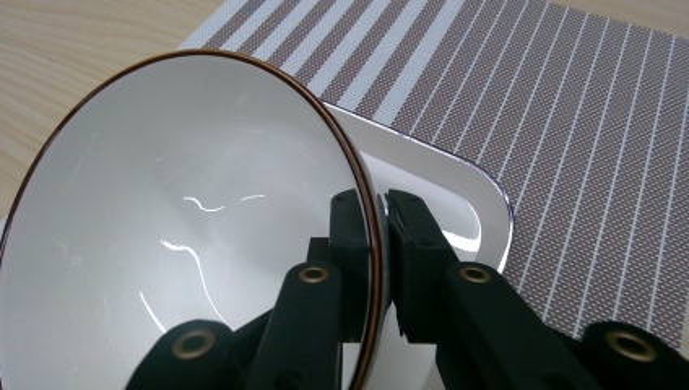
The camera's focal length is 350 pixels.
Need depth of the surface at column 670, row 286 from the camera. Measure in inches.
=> 6.0 inches
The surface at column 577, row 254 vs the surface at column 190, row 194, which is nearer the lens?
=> The surface at column 190, row 194
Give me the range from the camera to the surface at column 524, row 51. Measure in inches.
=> 8.6 inches
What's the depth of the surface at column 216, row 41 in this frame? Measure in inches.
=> 9.1 inches
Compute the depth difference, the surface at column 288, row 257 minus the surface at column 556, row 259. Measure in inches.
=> -1.6 inches
